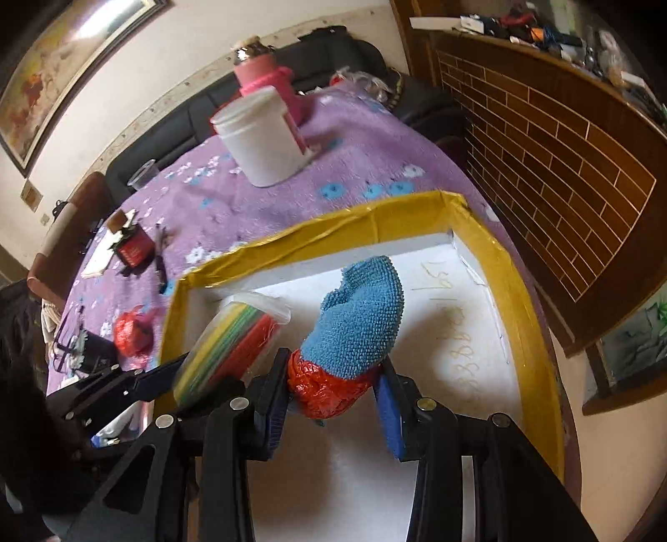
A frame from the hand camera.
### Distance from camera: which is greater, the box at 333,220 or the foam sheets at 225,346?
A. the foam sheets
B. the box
B

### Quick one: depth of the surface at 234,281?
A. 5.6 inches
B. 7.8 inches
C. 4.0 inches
B

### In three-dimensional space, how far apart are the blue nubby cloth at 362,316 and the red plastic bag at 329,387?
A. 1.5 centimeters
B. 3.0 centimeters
B

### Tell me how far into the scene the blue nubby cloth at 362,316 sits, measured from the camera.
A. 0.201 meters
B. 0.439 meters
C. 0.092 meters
C

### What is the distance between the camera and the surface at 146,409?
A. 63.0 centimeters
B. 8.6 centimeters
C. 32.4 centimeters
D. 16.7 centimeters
D

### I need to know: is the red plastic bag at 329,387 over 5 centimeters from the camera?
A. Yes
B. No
A

